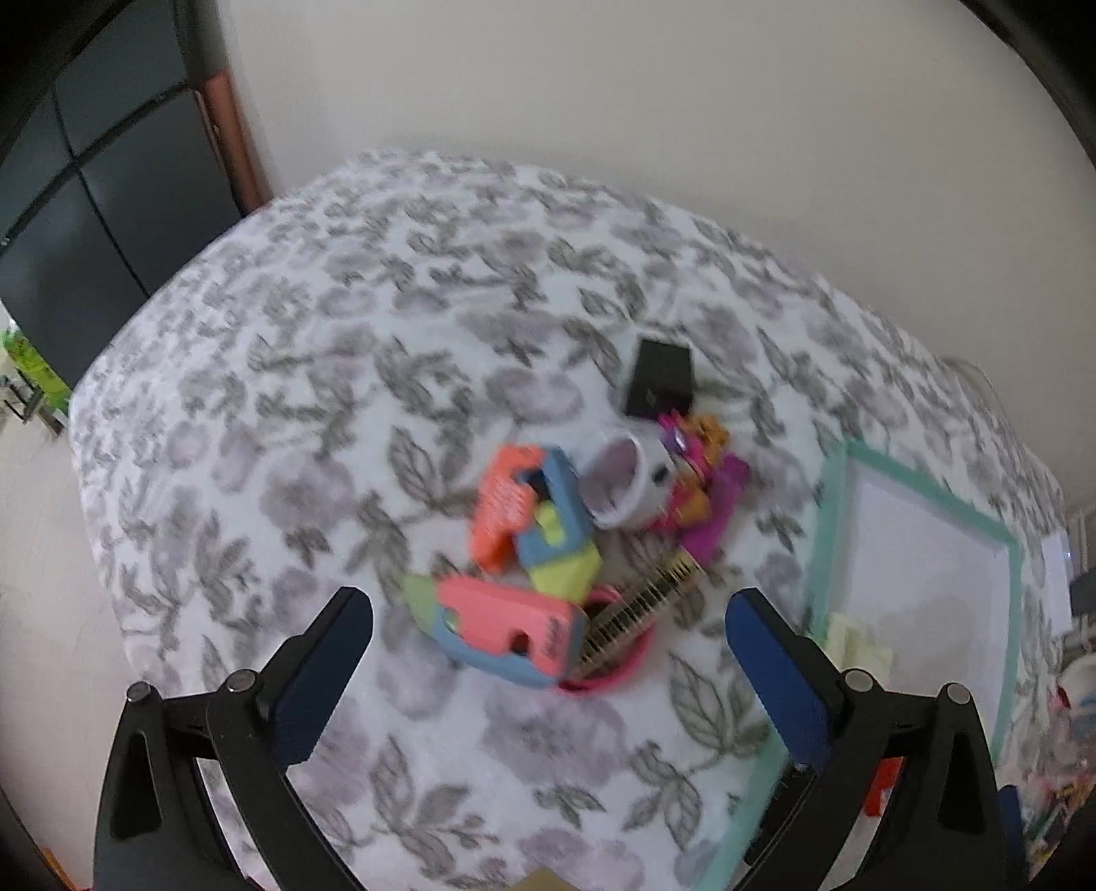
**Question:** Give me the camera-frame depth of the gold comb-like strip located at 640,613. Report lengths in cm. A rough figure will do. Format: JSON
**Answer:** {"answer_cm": 18}

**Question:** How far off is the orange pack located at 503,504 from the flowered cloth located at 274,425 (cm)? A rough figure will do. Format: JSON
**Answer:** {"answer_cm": 20}

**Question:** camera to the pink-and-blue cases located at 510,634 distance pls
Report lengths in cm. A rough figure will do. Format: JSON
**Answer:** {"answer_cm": 17}

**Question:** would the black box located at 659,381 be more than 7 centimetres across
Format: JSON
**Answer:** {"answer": false}

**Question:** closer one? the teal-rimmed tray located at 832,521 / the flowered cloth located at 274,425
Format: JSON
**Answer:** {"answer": "teal-rimmed tray"}

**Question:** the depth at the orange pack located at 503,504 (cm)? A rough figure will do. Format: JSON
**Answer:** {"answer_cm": 22}

